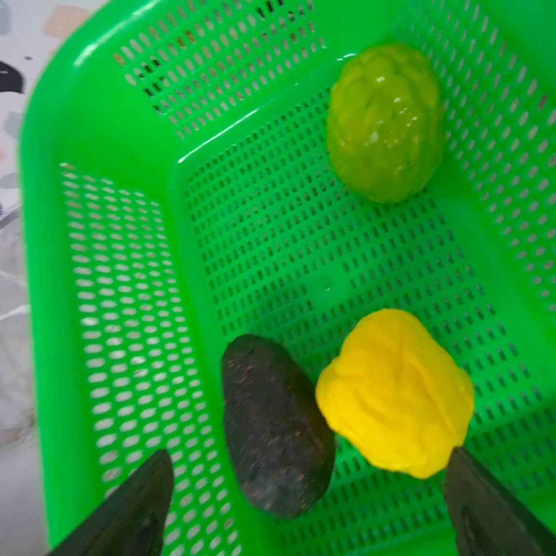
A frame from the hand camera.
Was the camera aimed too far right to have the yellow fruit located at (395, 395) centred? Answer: no
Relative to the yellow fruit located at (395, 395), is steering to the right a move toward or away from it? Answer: toward
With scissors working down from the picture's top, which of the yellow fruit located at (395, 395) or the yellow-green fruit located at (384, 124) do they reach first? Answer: the yellow-green fruit
